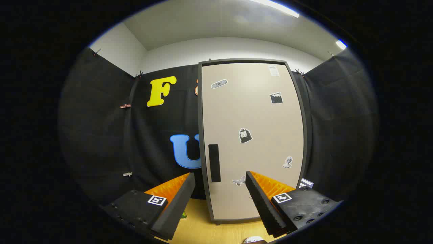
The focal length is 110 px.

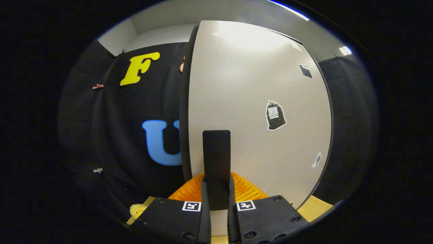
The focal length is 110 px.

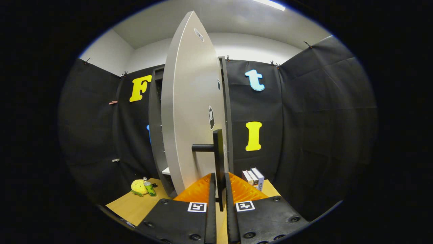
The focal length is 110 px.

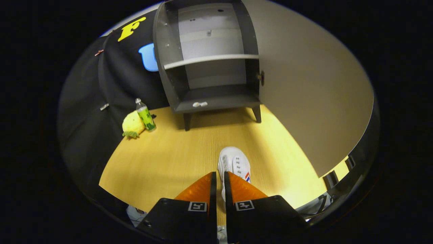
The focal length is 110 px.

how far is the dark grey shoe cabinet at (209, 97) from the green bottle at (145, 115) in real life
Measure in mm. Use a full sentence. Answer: Measured point to point, the green bottle at (145, 115) and the dark grey shoe cabinet at (209, 97) are 317 mm apart.
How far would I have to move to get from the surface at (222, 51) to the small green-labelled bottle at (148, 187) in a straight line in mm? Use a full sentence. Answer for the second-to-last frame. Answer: The direct distance between the surface at (222, 51) and the small green-labelled bottle at (148, 187) works out to 1536 mm.
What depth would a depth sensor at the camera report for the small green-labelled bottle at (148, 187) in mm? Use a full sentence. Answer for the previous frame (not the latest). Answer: The small green-labelled bottle at (148, 187) is at a depth of 510 mm.
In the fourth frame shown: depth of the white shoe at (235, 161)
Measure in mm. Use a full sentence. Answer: The estimated depth of the white shoe at (235, 161) from the camera is 268 mm.
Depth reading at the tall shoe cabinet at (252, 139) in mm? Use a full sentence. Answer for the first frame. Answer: Measured from the camera, the tall shoe cabinet at (252, 139) is 354 mm away.
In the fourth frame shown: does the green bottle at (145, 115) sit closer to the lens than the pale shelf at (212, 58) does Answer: no
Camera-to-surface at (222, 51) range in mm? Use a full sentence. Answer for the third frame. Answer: The distance from the camera to the surface at (222, 51) is 934 mm.
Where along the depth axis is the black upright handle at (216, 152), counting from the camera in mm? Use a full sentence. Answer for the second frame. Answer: The z-distance from the camera to the black upright handle at (216, 152) is 125 mm.
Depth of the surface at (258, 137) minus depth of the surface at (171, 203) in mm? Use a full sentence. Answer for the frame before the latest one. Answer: Measured from the camera, the surface at (258, 137) sits behind the surface at (171, 203) by 859 mm.
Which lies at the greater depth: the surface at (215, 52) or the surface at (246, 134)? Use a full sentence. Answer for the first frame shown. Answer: Given the surface at (215, 52) and the surface at (246, 134), the farther one from the lens is the surface at (215, 52).
